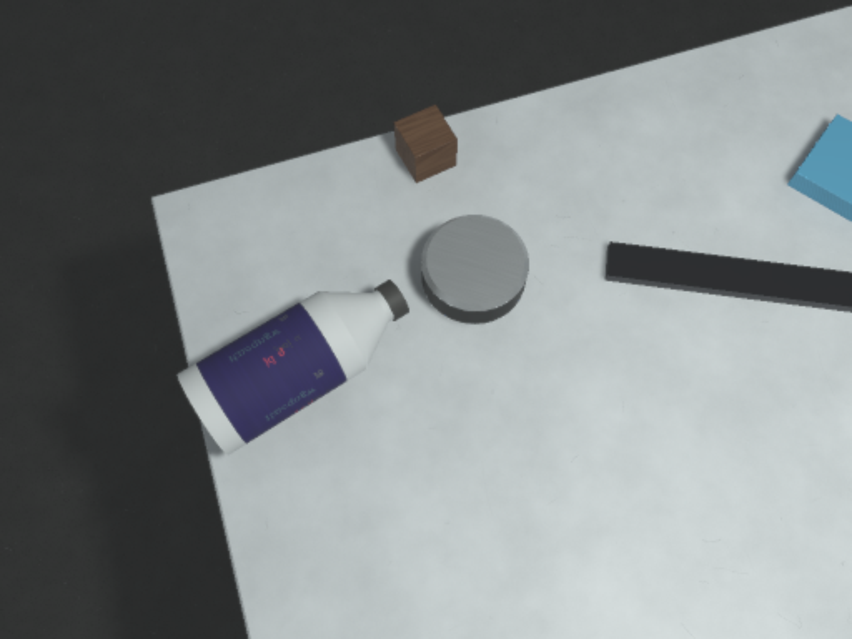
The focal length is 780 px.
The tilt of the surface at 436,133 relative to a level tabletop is 0 degrees.
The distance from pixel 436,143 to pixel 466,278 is 0.124 m.
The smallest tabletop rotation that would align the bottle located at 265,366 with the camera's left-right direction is 34 degrees.
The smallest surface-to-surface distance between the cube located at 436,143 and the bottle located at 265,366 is 0.112 m.
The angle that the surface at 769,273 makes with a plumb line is 90 degrees.
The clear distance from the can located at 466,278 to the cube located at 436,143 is 0.060 m.
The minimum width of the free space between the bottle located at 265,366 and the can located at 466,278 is 0.024 m.
